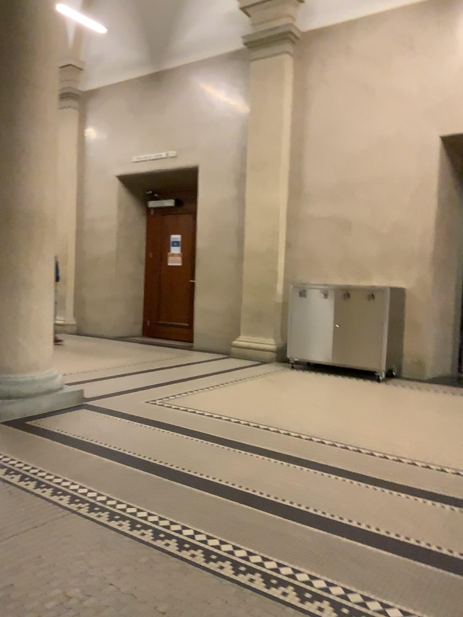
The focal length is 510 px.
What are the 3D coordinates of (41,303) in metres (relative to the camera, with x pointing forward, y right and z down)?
(3.77, -1.39, 0.01)

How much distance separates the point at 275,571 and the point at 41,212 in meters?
2.92

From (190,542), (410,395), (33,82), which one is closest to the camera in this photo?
(190,542)

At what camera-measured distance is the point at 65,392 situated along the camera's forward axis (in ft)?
12.8

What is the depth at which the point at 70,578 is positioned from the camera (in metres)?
1.65

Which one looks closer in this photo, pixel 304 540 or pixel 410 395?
pixel 304 540

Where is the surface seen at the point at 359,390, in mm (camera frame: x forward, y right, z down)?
(4848, 1213, 836)

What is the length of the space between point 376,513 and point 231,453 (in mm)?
950

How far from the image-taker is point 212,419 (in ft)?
11.9

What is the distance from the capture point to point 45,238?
3.75 meters

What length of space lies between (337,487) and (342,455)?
0.51m

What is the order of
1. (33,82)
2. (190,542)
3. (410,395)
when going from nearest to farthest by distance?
(190,542), (33,82), (410,395)

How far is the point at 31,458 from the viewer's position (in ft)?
8.91

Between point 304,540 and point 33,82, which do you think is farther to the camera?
point 33,82

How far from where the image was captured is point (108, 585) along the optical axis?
5.34ft

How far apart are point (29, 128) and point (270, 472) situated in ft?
9.23

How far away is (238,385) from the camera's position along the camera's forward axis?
4770 millimetres

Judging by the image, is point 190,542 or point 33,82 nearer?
point 190,542

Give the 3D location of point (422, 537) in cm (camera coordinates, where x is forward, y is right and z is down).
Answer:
(204, 76, 94)

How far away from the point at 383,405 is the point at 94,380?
2534 millimetres

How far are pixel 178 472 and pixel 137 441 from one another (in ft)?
1.80

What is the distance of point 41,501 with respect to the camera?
2.21 m

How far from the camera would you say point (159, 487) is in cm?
242
